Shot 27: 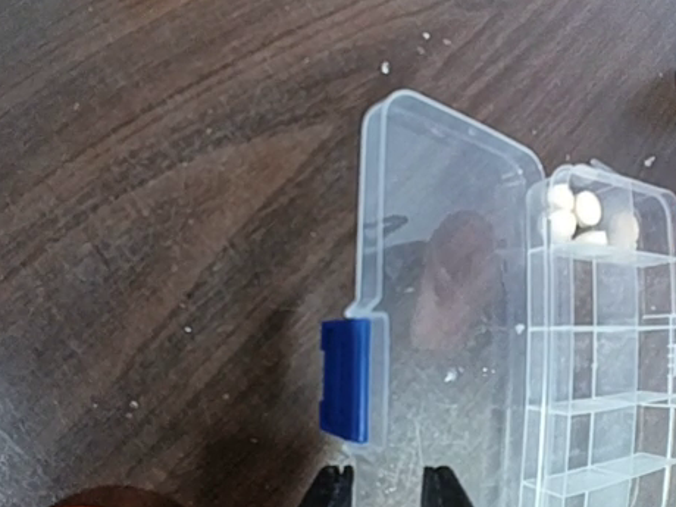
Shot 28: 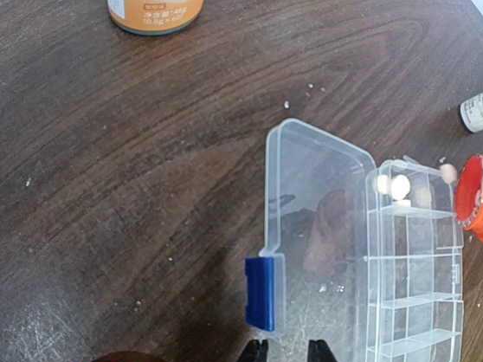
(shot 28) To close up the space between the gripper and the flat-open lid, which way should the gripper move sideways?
right
